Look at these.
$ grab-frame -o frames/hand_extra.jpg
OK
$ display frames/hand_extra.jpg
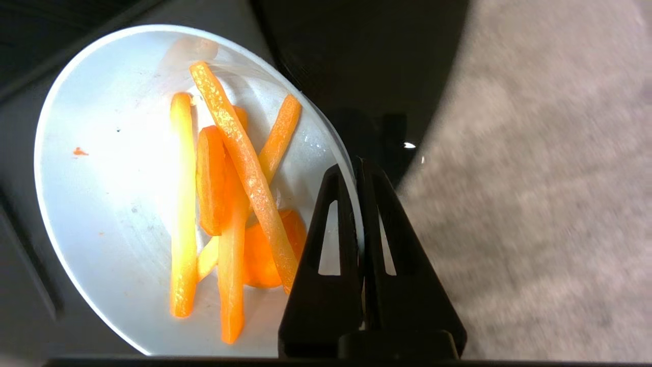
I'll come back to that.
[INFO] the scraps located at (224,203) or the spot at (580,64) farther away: the spot at (580,64)
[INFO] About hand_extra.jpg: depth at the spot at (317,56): 285 millimetres
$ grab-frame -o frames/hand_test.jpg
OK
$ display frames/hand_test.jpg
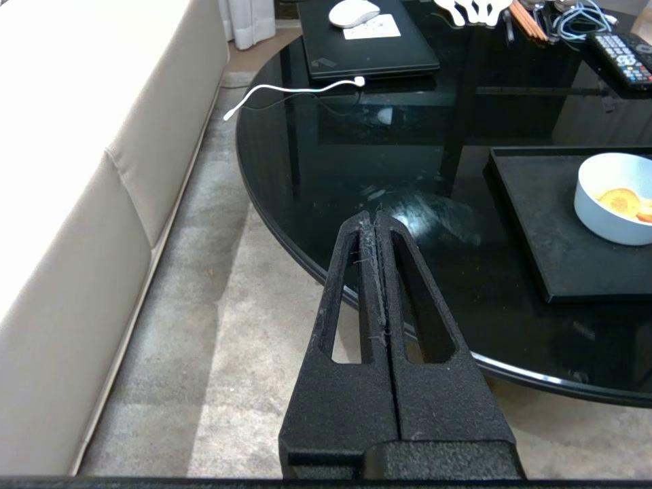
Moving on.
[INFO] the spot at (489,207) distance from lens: 549 millimetres
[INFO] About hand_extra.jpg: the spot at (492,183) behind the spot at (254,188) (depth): 564 millimetres
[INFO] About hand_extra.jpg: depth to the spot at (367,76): 279 millimetres
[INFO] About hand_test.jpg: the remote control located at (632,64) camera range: 767 millimetres
